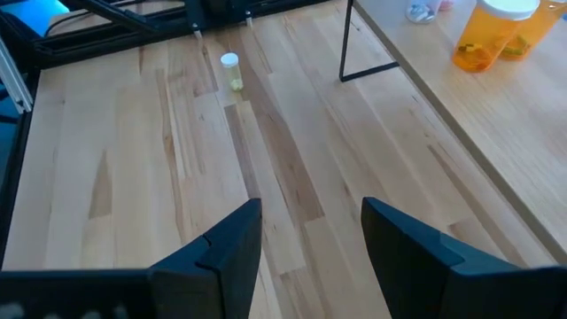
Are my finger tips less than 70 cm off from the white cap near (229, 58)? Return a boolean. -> true
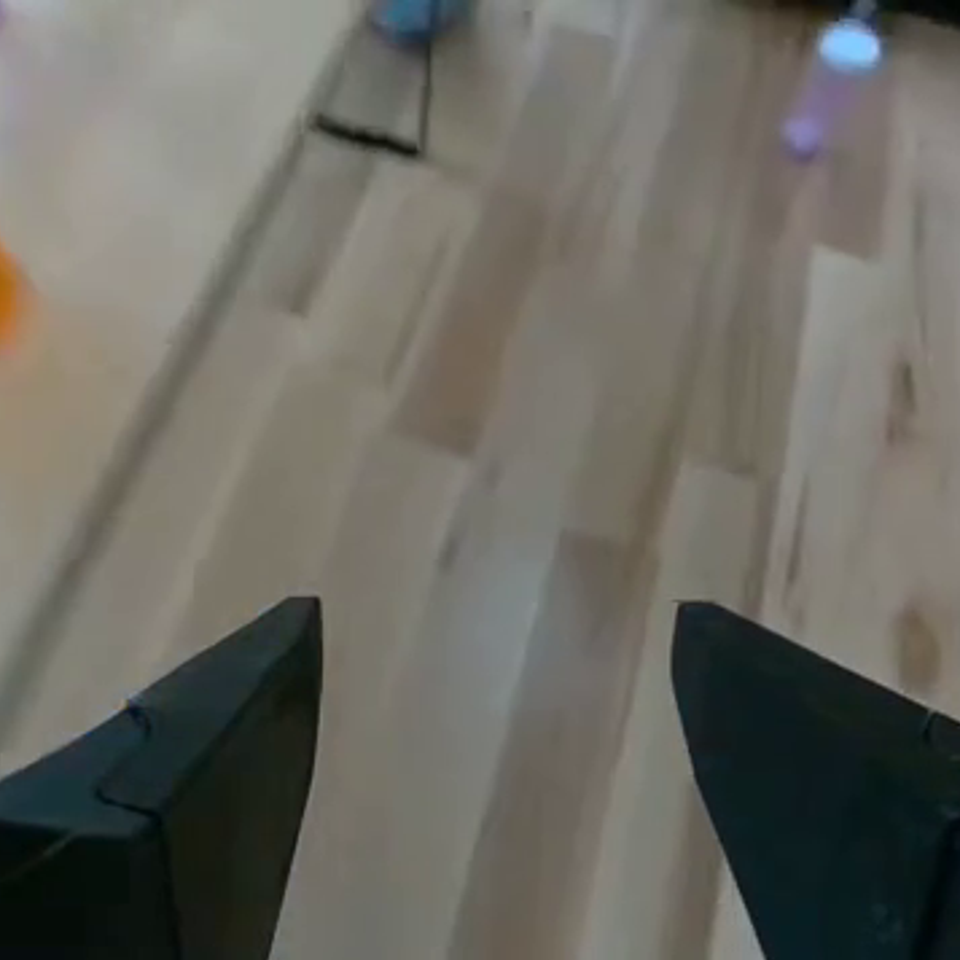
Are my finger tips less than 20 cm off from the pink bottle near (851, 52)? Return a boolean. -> false
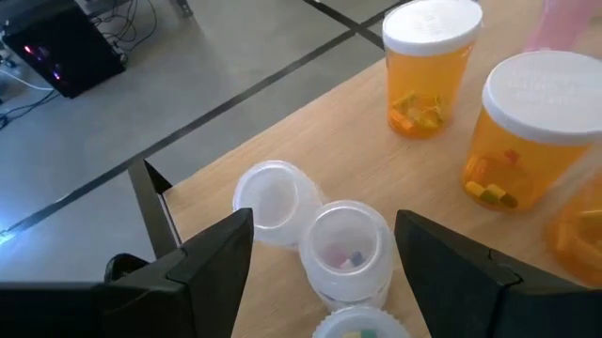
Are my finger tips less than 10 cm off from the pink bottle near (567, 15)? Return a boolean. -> false
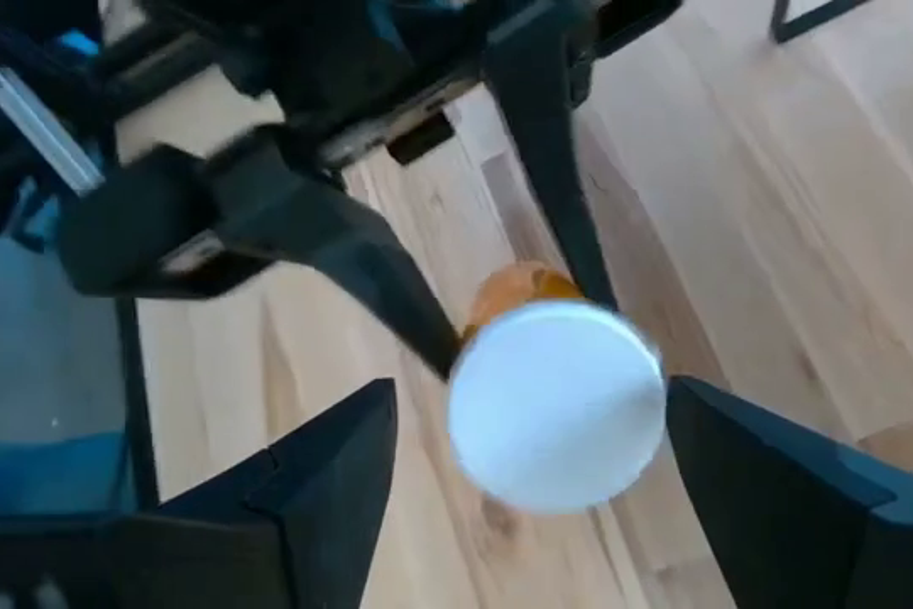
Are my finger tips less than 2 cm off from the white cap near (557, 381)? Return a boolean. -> true
